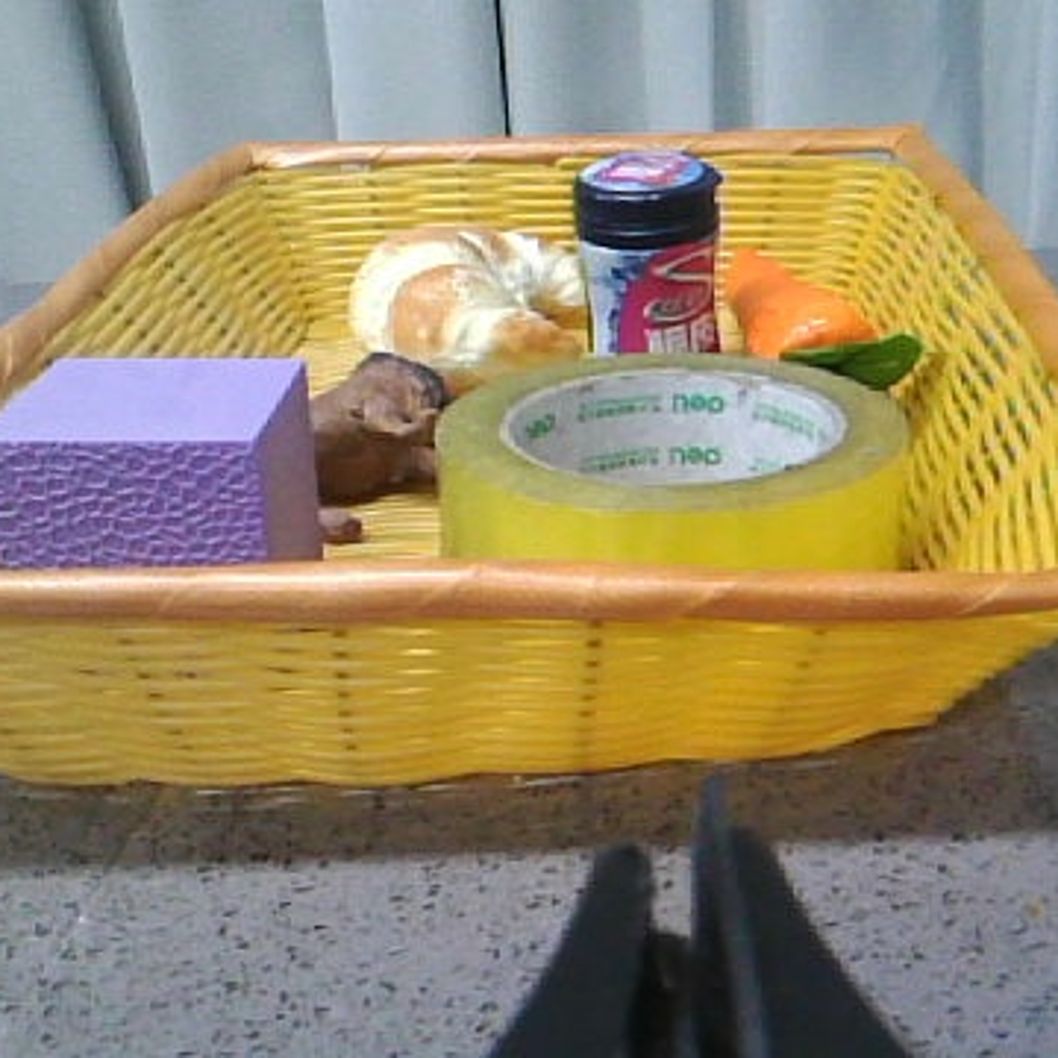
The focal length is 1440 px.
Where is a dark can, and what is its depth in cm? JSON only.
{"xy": [648, 251], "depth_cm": 46.5}
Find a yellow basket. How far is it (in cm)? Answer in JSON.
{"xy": [462, 662], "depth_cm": 27.0}
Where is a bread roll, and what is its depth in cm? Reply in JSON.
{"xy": [462, 295], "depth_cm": 49.6}
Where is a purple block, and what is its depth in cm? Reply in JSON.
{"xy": [145, 462], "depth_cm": 31.2}
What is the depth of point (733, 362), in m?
0.382
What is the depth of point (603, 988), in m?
0.088
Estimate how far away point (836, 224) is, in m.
0.604
